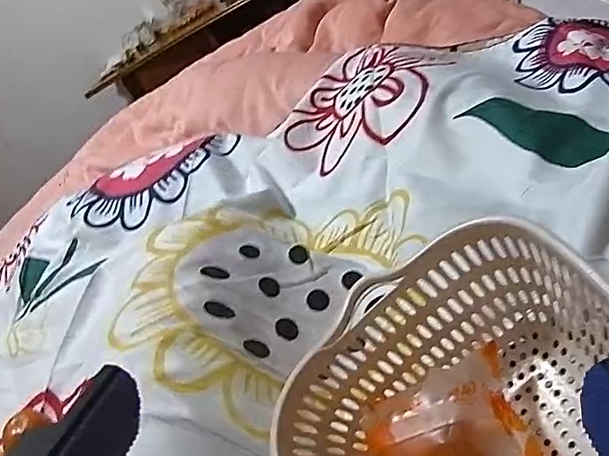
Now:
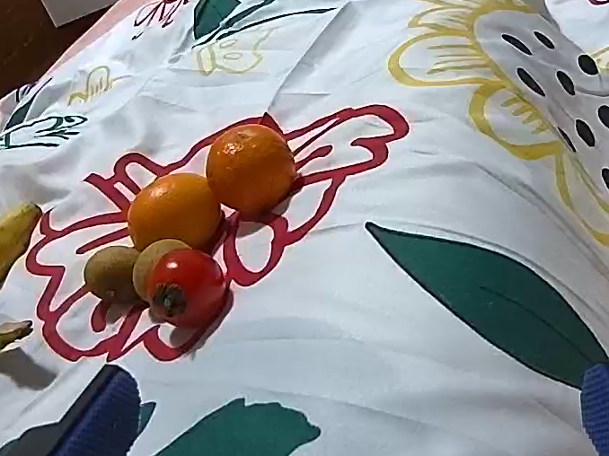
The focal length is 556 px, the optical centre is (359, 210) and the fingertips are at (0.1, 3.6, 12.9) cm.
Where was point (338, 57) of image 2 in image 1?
[90, 324]
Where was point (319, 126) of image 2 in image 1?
[76, 393]
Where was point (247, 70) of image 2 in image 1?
[37, 349]
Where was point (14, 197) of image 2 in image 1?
out of view
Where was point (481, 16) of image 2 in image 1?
[184, 257]
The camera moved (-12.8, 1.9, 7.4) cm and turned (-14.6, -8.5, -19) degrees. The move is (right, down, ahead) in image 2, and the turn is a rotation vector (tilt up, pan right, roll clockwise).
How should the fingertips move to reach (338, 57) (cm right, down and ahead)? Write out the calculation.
In image 1: (90, 324)
Lens distortion: too large to triangulate
Estimated depth ≈ 31.4 cm
Right of the camera ≈ -1.3 cm
Down from the camera ≈ -9.0 cm
From the fingertips = (right, down, depth) − fingertips = (-1.3, -9.0, 31.4) − (0.1, 3.6, 12.9) = (-1.4, -12.6, 18.5) cm
Between the fingers? no
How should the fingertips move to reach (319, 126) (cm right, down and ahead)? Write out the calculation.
In image 1: (76, 393)
Lens distortion: too large to triangulate
Estimated depth ≈ 27.2 cm
Right of the camera = (x − centre x) × depth ÷ focal length = (319 − 359) × 27.2 ÷ 556 = -2.0 cm
Down from the camera = (y − centre y) × depth ÷ focal length = (126 − 210) × 27.2 ÷ 556 = -4.1 cm
From the fingertips = (right, down, depth) − fingertips = (-2.0, -4.1, 27.2) − (0.1, 3.6, 12.9) = (-2.1, -7.7, 14.3) cm
Between the fingers? no
